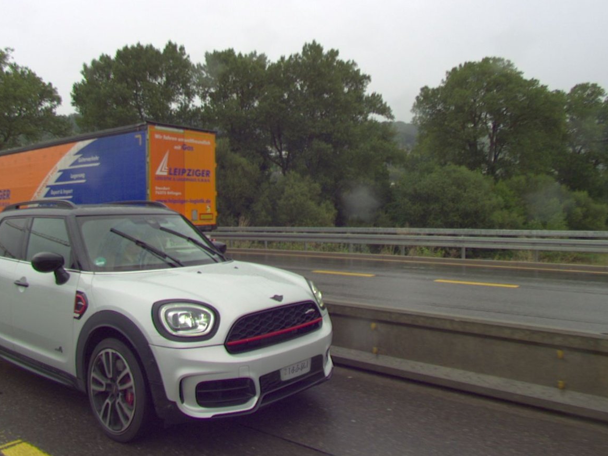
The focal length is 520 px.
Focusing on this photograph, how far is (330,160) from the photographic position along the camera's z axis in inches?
2808

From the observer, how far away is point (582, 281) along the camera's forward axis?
14286 mm

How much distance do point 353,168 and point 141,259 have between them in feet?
234

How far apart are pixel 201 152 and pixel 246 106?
62.1 m

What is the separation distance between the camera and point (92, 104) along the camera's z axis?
6517 centimetres

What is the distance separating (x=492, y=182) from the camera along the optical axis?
81021 millimetres

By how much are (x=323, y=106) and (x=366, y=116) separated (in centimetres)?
701

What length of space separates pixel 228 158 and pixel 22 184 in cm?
847

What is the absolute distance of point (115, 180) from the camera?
14.5 metres

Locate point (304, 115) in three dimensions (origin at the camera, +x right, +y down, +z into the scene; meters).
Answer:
(-0.05, -14.78, 70.43)

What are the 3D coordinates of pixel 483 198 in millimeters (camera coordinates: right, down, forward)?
(22973, -3746, 69653)

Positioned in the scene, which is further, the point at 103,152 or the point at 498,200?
the point at 498,200

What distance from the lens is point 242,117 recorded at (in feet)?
226

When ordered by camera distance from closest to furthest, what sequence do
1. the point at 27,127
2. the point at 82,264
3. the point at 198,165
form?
the point at 82,264
the point at 198,165
the point at 27,127

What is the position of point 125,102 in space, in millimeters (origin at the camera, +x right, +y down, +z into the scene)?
(-22427, -15346, 63686)

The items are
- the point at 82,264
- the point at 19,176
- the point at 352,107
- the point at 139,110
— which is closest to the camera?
the point at 82,264

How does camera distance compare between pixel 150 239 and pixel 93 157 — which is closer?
pixel 150 239

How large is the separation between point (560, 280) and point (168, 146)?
35.8ft

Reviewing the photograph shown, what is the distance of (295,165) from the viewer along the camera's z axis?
241 ft

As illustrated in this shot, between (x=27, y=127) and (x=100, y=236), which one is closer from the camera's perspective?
(x=100, y=236)

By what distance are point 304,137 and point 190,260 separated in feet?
236

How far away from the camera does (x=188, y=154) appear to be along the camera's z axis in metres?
13.7

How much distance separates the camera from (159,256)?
16.5 ft
